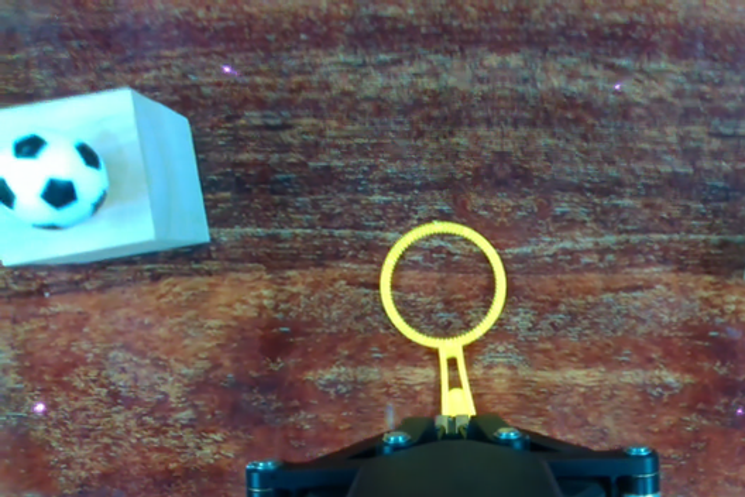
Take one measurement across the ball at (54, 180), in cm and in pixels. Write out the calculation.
Real size ~ 3.2 cm
Opposite edges: (54, 132), (54, 228)
Apparent size = 228 - 132 = 96 px
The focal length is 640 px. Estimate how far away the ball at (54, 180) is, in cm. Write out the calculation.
Distance from the camera = focal length * real size / apparent size = 640 * 3.2 / 96 = 21.3 cm
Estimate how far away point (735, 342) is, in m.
0.312
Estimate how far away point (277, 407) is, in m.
0.306
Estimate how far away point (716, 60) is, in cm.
30.8
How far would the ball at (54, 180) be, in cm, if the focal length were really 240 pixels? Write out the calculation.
Distance from the camera = focal length * real size / apparent size = 240 * 3.2 / 96 = 8.0 cm
